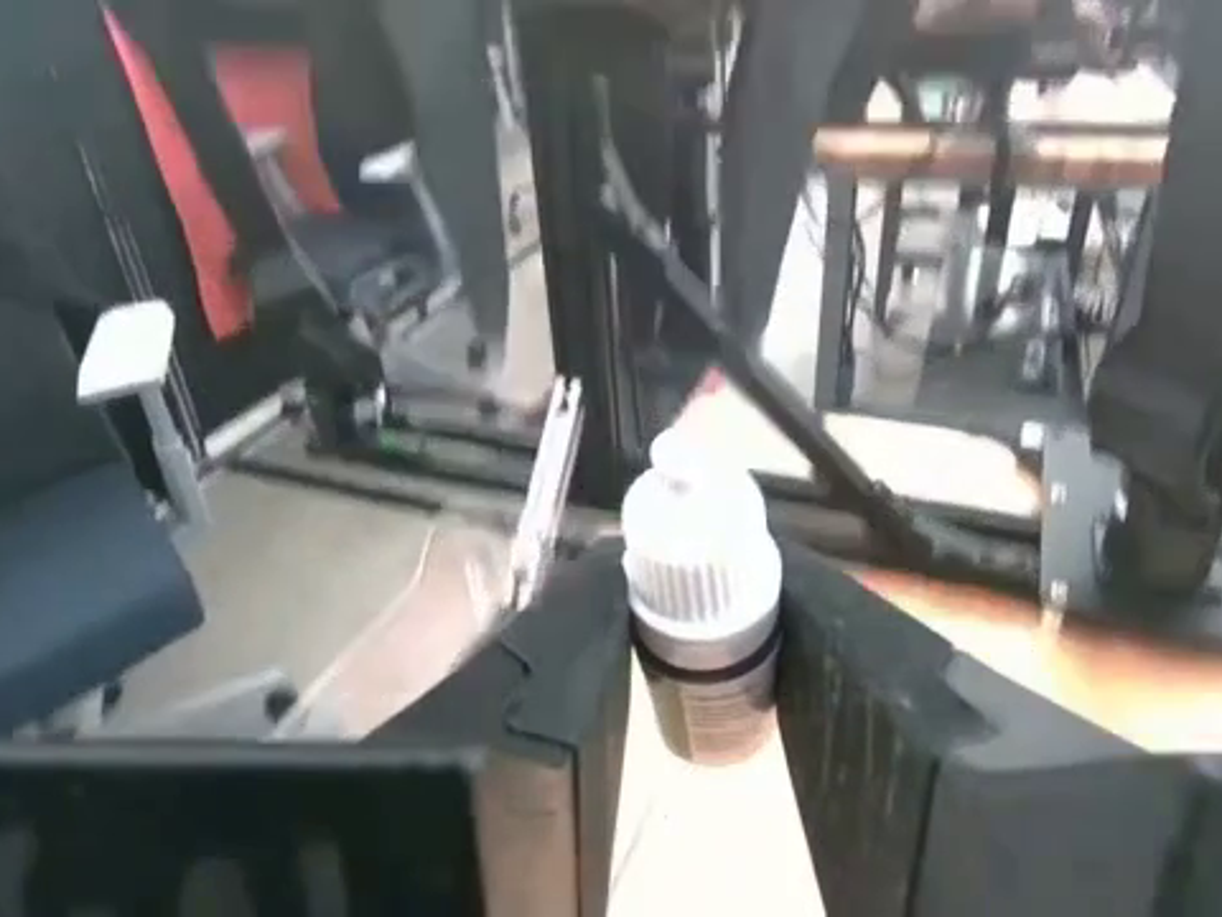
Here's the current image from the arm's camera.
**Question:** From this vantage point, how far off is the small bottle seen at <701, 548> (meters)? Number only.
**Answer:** 0.084

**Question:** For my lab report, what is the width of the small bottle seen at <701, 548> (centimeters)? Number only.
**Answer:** 1.6

